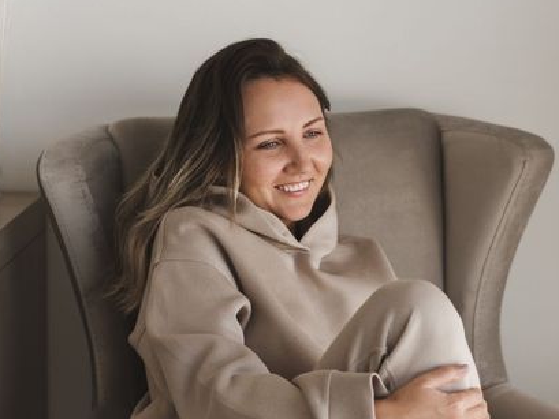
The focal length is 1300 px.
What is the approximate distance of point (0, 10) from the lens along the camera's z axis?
227cm

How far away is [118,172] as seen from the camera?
2021mm

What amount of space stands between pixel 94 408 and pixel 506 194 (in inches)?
27.9

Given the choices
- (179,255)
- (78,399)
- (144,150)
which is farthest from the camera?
(78,399)

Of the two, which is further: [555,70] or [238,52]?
[555,70]

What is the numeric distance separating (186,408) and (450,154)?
73cm

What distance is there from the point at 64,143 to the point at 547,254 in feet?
3.15

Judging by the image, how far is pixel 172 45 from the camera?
230 centimetres

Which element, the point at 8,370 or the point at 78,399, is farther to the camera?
the point at 78,399

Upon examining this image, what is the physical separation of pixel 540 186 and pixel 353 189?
0.30m

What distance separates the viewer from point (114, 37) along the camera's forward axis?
7.54ft

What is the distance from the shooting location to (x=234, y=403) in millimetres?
1552

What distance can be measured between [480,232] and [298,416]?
0.63 m

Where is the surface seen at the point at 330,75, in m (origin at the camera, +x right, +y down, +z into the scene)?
(0.09, -0.24, 2.31)

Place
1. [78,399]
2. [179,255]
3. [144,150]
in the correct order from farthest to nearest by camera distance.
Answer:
1. [78,399]
2. [144,150]
3. [179,255]

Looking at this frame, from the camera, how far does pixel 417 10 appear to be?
7.56 ft

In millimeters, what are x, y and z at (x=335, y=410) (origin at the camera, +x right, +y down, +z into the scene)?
(65, 234, 1507)

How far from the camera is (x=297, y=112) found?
6.07 ft

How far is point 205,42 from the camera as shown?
2300 mm

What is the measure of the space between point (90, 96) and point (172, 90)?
144 millimetres

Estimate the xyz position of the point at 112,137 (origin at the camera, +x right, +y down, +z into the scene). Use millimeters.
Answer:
(-261, -113, 2045)

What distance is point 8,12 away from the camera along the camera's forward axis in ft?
7.49

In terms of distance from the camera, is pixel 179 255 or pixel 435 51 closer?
pixel 179 255
